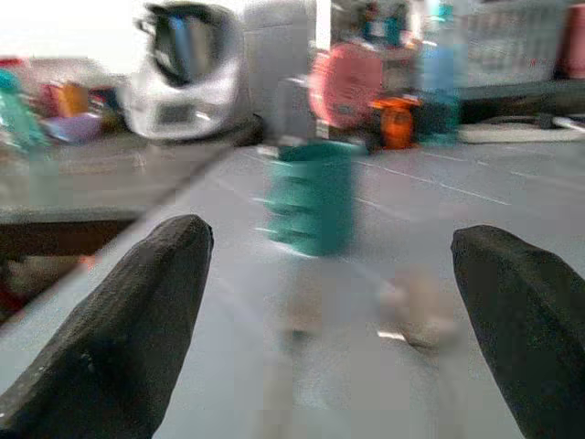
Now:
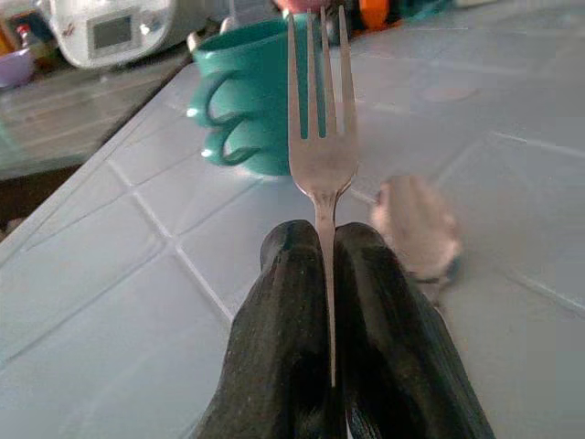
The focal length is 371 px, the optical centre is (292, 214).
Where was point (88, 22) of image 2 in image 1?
[158, 103]
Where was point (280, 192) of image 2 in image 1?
[322, 270]
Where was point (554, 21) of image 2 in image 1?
[539, 168]
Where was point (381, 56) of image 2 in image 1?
[401, 172]
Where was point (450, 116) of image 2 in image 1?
[453, 231]
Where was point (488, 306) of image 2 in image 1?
[471, 371]
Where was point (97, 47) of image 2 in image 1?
[160, 123]
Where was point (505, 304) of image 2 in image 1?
[483, 370]
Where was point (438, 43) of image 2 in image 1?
[448, 169]
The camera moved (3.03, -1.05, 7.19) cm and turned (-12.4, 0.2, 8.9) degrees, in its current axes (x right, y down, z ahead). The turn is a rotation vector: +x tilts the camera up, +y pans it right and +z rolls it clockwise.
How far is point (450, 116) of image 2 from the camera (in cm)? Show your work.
Same point in image 1: (453, 231)
Lens distortion: small
Without the rotation = (453, 231) rotated by (12.4, -0.2, -8.9) degrees = (449, 125)
Parallax in y = 125 - 116 = 9 px, too small to triangulate
Estimated depth ~ 27.0 cm
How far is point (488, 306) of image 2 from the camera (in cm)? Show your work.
Same point in image 1: (471, 371)
Lens distortion: small
Without the rotation = (471, 371) rotated by (12.4, -0.2, -8.9) degrees = (474, 256)
Parallax in y = 256 - 306 = -50 px
Pixels from centre = 256 - 214 = 42 px
Depth = (focal length * move down - pixels from centre * move ahead) / parallax = (371 * (-1.05) - 42 * 7.19) / (-50) = (-389.55 - 301.98) / (-50) = -691.53 / (-50) = 13.8 cm
